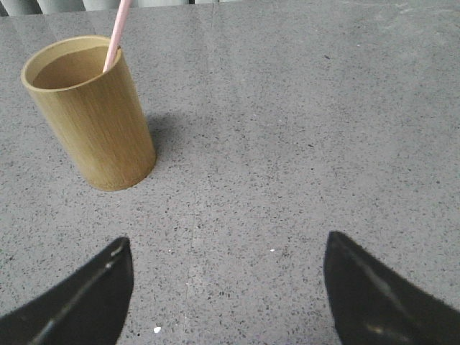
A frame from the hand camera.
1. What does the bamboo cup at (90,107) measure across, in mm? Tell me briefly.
To grasp the bamboo cup at (90,107), the gripper must open about 78 mm.
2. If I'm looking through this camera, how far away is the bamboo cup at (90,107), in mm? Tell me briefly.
Along the camera's viewing axis, the bamboo cup at (90,107) is 280 mm out.
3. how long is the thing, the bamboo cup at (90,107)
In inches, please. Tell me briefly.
At full length, the bamboo cup at (90,107) measures close to 5.7 in.
